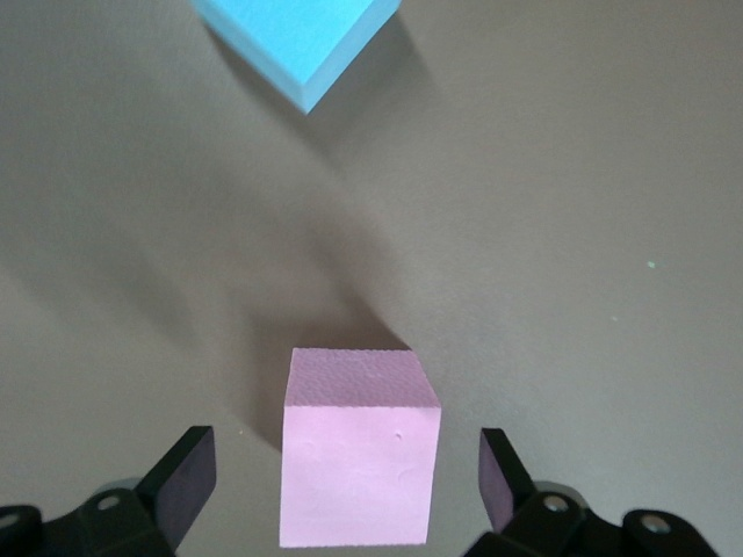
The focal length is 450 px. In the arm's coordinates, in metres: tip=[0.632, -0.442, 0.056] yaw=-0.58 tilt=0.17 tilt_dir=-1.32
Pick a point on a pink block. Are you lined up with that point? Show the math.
Pink block: pixel (362, 409)
Where the gripper would land: (346, 449)
Error right in the picture ≈ 0.006 m
Error up in the picture ≈ 0.016 m
Picture right, in the arm's axes = (cos(yaw), sin(yaw)) = (cos(-0.58), sin(-0.58)) = (0.836, -0.548)
Picture up, in the arm's axes = (-sin(yaw), cos(yaw)) = (0.548, 0.836)
Move = error right × picture right + error up × picture up = 0.006 × (0.836, -0.548) + 0.016 × (0.548, 0.836) = (0.014, 0.010) m
New position = tip + move = (0.632, -0.442) + (0.014, 0.010) = (0.646, -0.432) m
Length of the move = √(0.014² + 0.010²) = 0.017 m
Lined up (within 0.02 m)? 0.017 < 0.02, so yes
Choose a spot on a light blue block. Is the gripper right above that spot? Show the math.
Light blue block: pixel (300, 43)
Where the gripper would land: (346, 449)
Error right in the picture ≈ -0.010 m
Error up in the picture ≈ 0.138 m
Picture right, in the arm's axes = (cos(yaw), sin(yaw)) = (cos(-0.58), sin(-0.58)) = (0.836, -0.548)
Picture up, in the arm's axes = (-sin(yaw), cos(yaw)) = (0.548, 0.836)
Move = error right × picture right + error up × picture up = -0.010 × (0.836, -0.548) + 0.138 × (0.548, 0.836) = (0.067, 0.121) m
New position = tip + move = (0.632, -0.442) + (0.067, 0.121) = (0.699, -0.321) m
Length of the move = √(0.067² + 0.121²) = 0.138 m
Lined up (within 0.02 m)? 0.138 ≥ 0.02, so no
